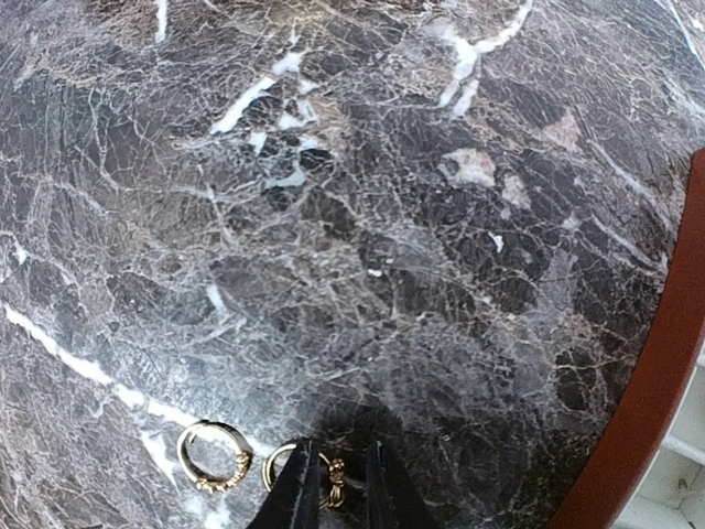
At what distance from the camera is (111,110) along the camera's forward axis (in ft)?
0.380

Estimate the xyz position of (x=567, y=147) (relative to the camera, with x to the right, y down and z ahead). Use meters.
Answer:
(0.070, -0.037, 0.100)

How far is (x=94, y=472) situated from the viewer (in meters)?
0.103

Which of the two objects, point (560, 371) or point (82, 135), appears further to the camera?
point (82, 135)

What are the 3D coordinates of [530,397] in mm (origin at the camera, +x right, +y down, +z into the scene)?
(53, 37, 94)

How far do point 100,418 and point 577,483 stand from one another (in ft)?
0.515

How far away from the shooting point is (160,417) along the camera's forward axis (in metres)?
0.103

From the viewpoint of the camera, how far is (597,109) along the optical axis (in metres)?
0.100

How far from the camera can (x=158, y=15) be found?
0.391 feet

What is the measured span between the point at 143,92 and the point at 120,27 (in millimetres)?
46

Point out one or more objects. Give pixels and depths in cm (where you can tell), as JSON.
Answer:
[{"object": "ring", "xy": [268, 465]}, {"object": "table", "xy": [364, 220], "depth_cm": 10.3}]

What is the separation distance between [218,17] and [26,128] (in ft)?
0.330

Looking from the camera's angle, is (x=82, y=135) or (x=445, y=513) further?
(x=82, y=135)

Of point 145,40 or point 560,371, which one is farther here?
point 145,40

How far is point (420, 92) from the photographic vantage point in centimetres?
10.5

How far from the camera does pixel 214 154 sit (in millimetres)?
109

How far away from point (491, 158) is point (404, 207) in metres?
0.031

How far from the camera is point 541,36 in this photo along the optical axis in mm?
104
